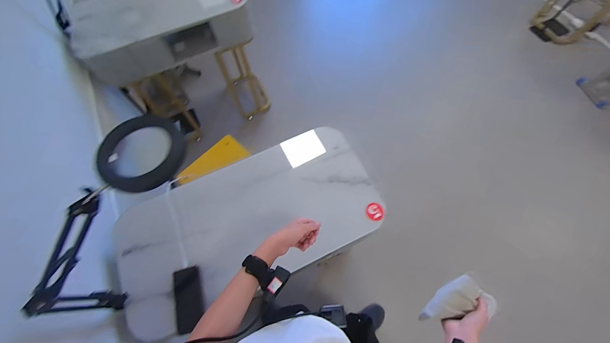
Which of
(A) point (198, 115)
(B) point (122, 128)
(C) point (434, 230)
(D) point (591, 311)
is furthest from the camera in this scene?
(A) point (198, 115)

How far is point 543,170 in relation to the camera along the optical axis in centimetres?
167.2

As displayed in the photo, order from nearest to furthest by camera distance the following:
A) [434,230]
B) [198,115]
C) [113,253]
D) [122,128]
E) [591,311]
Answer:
[122,128] < [113,253] < [591,311] < [434,230] < [198,115]

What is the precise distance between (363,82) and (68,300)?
2.331m

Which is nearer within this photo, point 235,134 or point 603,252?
point 603,252

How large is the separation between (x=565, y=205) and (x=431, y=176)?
0.778 metres

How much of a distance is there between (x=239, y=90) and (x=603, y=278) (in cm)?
252.0

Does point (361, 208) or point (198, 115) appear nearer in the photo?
point (361, 208)

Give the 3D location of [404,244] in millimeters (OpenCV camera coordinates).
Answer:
(807, 595, 2103)

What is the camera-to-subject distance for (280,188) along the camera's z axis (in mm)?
906

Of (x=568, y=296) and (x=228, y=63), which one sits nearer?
(x=568, y=296)

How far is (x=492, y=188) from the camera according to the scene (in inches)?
72.81

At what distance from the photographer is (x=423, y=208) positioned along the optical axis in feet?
6.798

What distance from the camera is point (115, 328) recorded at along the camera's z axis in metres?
0.684

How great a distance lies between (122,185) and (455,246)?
2104 mm

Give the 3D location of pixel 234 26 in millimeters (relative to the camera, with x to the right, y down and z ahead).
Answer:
(-382, -784, 1395)

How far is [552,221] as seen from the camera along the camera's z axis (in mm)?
1579

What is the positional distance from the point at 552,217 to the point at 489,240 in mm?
373

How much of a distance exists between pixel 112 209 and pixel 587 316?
6.910 feet

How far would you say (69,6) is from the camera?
4.480 ft

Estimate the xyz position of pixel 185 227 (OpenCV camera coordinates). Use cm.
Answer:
(-36.9, 17.2, 80.1)

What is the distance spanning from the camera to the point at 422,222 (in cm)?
204.8

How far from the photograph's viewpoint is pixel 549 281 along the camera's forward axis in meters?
1.514
